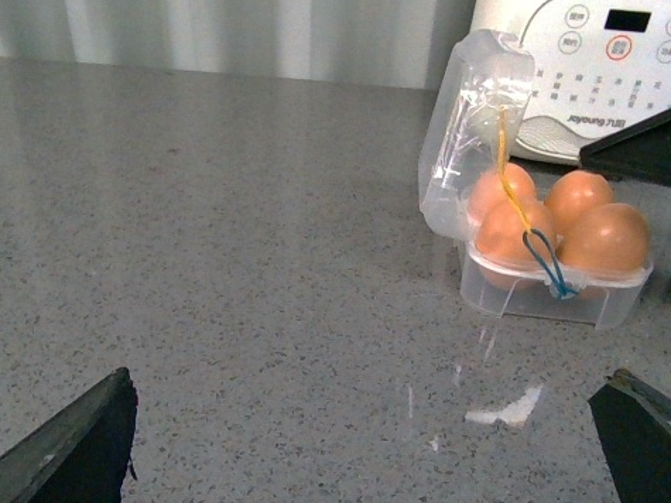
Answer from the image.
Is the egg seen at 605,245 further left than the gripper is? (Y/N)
N
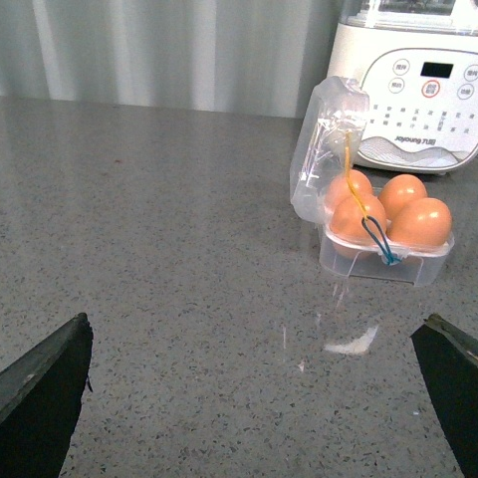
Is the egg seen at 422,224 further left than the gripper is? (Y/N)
N
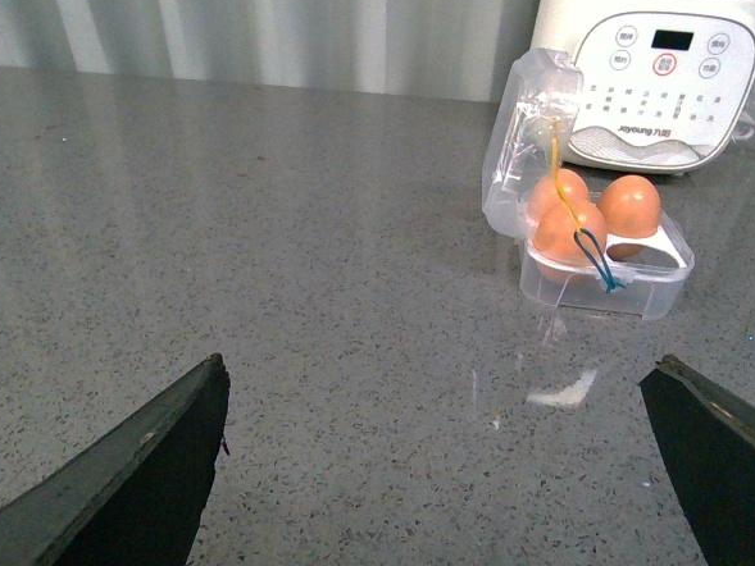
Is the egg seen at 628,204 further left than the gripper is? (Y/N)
N
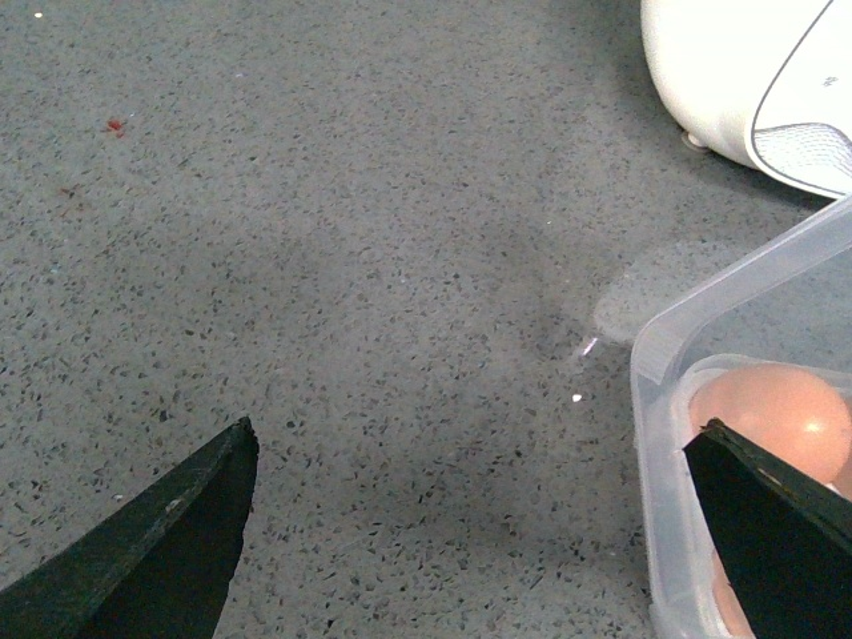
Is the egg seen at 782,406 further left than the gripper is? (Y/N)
N
